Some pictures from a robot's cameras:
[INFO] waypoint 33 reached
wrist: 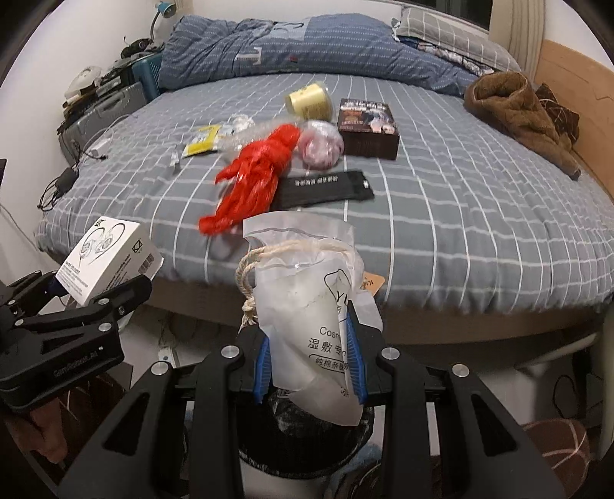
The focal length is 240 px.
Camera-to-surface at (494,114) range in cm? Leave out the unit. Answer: 47.8
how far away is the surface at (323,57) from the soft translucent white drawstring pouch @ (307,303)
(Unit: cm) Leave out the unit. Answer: 100.4
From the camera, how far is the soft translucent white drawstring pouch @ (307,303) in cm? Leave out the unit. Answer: 10.3
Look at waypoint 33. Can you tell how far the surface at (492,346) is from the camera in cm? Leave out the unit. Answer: 59.1
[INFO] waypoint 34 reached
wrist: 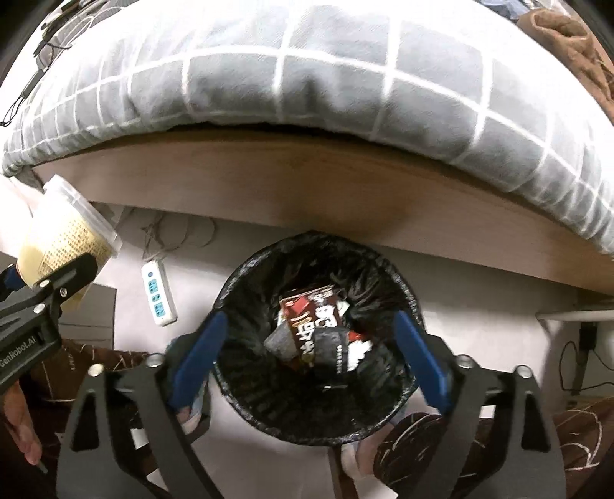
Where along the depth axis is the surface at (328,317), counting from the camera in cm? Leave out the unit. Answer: 39.4
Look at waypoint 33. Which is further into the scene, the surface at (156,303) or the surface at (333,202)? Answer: surface at (156,303)
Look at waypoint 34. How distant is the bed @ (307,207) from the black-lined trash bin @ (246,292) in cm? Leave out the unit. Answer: 15.5
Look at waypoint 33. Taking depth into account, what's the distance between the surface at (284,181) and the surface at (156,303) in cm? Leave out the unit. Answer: 42.1
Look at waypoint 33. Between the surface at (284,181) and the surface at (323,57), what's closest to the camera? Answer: surface at (284,181)
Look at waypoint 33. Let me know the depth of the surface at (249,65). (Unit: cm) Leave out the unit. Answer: 76.8
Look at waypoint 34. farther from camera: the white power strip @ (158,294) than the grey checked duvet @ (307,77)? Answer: yes
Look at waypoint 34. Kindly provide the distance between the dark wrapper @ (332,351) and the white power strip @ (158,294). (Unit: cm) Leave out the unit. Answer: 45.0
